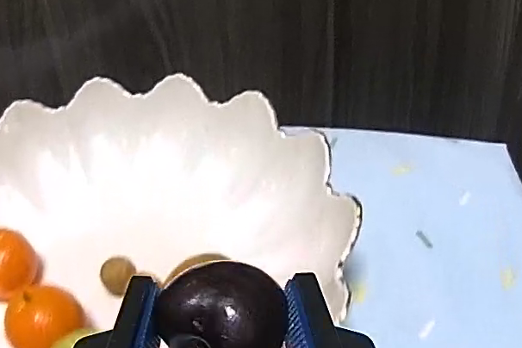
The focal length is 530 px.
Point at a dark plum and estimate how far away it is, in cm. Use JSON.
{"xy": [220, 317], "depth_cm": 10.7}
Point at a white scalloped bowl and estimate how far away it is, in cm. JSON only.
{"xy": [162, 177], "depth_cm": 38.0}
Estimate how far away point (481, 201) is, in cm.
34.4
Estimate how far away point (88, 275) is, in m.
0.329
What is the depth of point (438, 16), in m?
0.459
